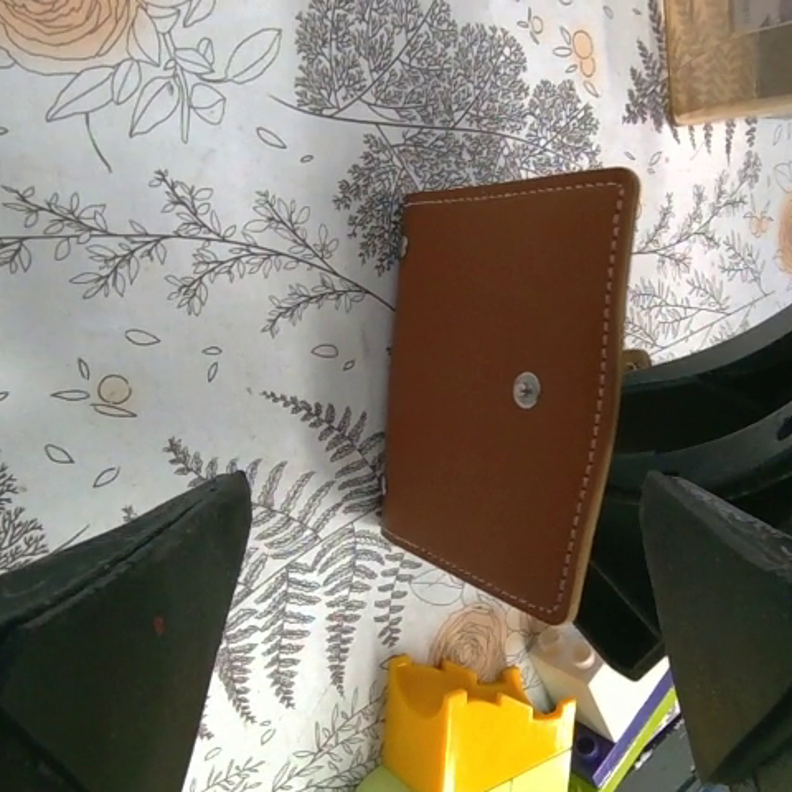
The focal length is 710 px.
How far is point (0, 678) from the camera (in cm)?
6.6
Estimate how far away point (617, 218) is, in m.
0.152
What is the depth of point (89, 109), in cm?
15.9
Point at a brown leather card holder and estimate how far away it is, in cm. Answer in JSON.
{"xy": [515, 259], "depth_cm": 17.6}
